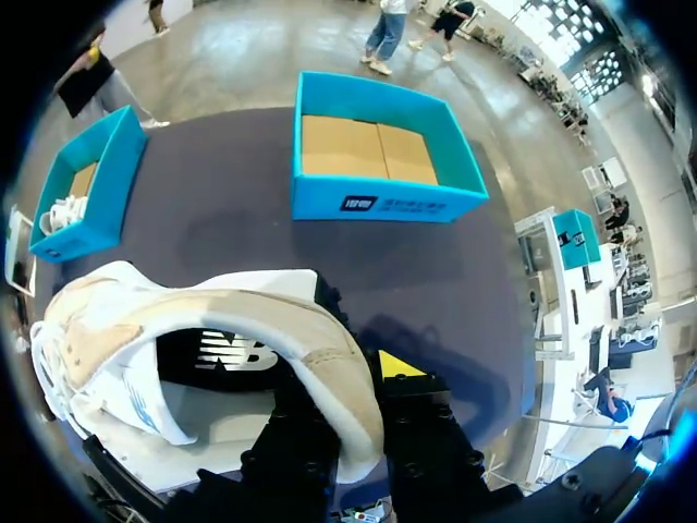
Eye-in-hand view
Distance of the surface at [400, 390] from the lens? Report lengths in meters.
Approx. 0.081 meters
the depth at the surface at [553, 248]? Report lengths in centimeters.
Approx. 87.5 centimeters
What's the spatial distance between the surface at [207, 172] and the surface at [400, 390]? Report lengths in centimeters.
Approx. 51.0 centimeters
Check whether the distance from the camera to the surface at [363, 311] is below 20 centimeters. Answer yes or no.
No
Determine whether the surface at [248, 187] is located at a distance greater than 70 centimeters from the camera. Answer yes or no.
No
